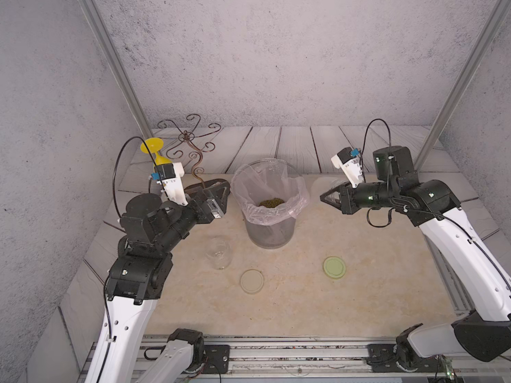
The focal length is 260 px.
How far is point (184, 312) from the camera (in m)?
0.839
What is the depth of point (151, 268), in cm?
42.5
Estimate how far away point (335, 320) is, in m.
0.820
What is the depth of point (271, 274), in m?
0.920
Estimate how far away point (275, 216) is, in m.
0.762
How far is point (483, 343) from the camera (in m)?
0.423
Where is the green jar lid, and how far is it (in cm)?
(333, 266), 92.6 cm
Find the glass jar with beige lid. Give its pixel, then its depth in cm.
(219, 256), 86.7 cm
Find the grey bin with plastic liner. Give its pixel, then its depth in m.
(255, 181), 0.932 m
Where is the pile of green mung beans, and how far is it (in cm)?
(275, 201), 102.8 cm
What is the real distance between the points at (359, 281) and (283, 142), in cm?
63.7
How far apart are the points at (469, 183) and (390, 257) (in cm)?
37.9
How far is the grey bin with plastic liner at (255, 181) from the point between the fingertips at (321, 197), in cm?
33.0
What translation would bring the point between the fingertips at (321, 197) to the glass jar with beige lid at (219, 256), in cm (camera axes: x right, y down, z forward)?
-30.5, 20.1, 19.8
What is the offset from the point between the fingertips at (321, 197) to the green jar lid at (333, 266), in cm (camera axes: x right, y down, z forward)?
8.9, 25.1, 25.7
